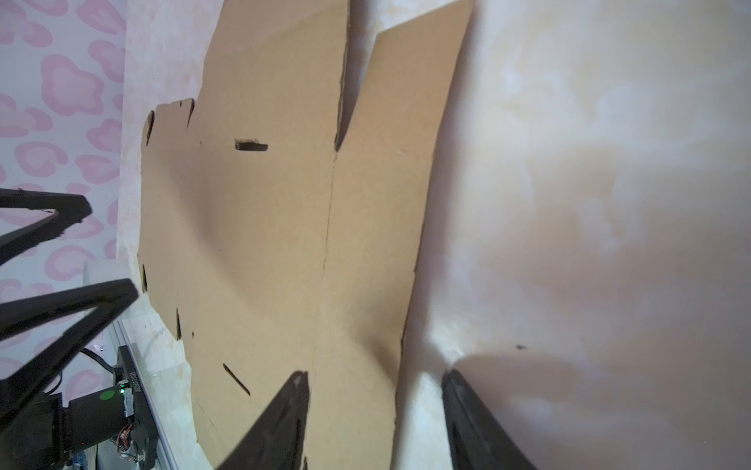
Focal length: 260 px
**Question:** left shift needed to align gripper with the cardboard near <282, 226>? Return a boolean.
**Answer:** true

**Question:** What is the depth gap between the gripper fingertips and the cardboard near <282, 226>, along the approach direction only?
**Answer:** Approximately 78 mm.

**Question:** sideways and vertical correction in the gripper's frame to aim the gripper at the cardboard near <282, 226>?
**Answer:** 51 mm left, 24 mm up.

